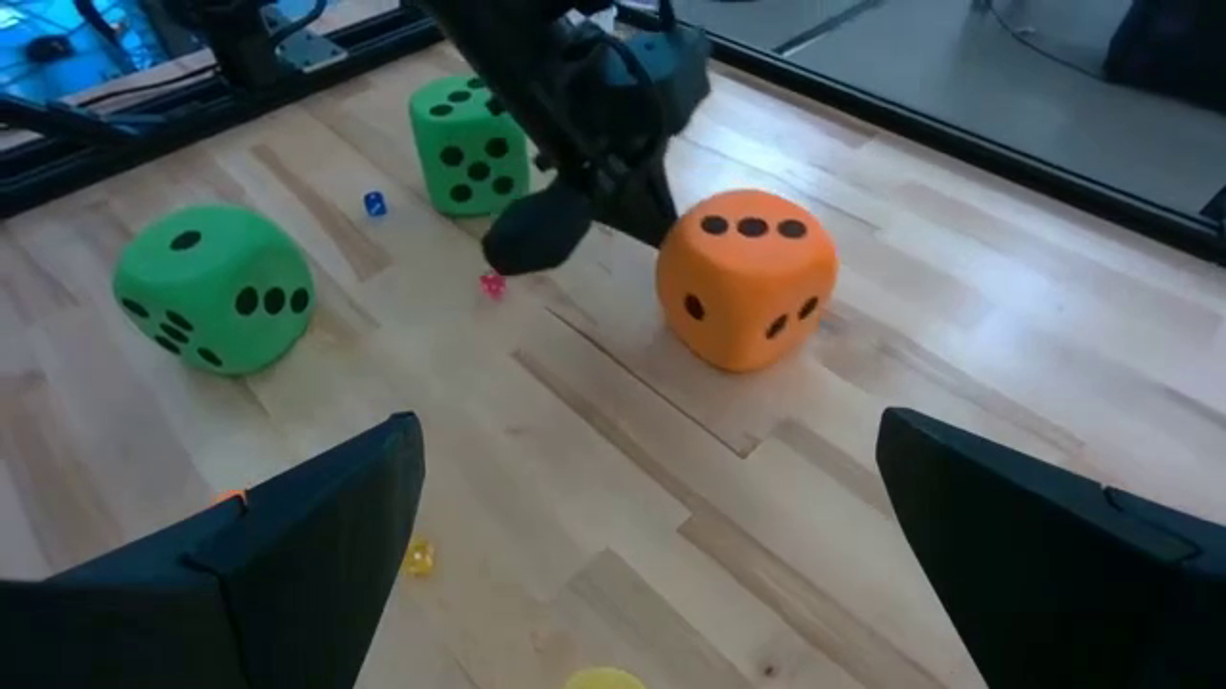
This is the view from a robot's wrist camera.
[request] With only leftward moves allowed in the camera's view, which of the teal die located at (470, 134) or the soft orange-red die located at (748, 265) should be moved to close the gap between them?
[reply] the soft orange-red die
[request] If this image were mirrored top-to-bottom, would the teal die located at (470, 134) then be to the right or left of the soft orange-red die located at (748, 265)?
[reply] left
